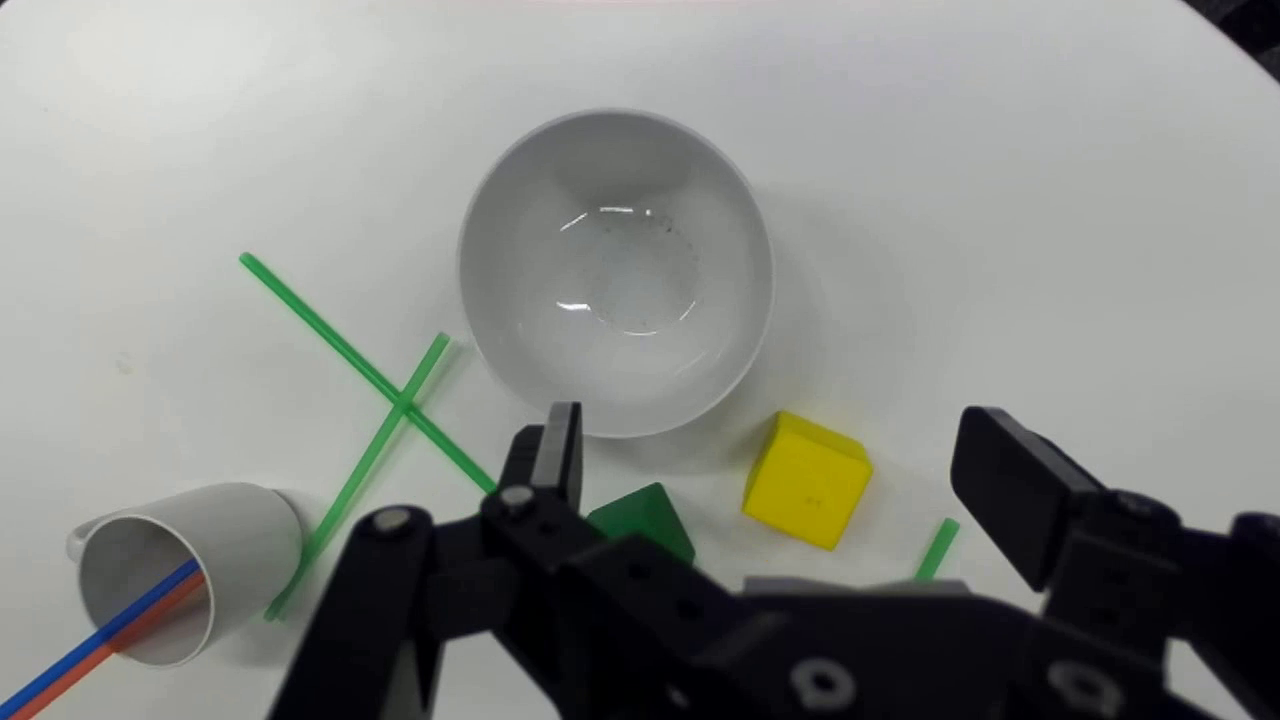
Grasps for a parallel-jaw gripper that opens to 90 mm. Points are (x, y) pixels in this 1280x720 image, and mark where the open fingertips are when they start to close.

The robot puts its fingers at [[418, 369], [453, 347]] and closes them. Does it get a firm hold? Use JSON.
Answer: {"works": false, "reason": "too_narrow"}

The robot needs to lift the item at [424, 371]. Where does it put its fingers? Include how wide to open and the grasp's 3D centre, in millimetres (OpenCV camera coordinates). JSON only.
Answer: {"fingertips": [[400, 368], [436, 399]], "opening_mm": 30, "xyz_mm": [-134, 16, 432]}

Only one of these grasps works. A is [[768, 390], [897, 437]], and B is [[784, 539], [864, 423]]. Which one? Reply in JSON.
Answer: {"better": "B", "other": "blocked"}

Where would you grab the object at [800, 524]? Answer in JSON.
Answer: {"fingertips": [[742, 445], [867, 500]]}

